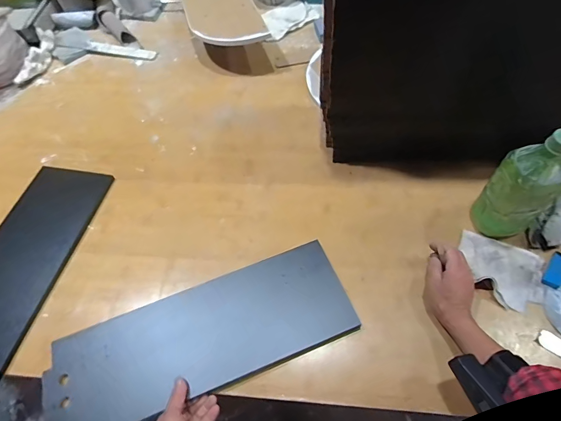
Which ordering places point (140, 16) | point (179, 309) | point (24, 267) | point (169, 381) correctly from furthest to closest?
point (140, 16)
point (24, 267)
point (179, 309)
point (169, 381)

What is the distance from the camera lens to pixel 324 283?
0.562m

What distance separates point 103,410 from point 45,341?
165 mm

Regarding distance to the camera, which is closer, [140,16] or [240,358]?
[240,358]

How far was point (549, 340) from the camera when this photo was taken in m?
0.513

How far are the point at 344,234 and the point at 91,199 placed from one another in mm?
493

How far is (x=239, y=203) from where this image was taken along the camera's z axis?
0.674 metres

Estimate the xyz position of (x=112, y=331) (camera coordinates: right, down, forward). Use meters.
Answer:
(-0.262, 0.188, 0.562)

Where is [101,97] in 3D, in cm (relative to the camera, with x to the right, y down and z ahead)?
(-43.2, -27.1, 87.1)

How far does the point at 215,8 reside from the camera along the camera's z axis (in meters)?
0.867

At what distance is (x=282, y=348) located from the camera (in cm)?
53.6

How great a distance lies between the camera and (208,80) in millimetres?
854

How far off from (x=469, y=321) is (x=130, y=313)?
0.510 meters

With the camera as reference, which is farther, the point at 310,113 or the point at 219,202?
the point at 310,113

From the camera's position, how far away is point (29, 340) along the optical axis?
0.566m

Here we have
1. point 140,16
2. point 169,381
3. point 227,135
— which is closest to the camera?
point 169,381

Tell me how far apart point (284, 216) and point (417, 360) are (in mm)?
311

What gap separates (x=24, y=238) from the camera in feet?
2.182

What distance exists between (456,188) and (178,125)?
1.920 ft

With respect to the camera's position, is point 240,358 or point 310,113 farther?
point 310,113

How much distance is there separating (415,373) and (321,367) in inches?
5.27

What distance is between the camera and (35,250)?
0.652 metres

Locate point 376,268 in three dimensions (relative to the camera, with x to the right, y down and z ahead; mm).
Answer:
(161, 97, 594)
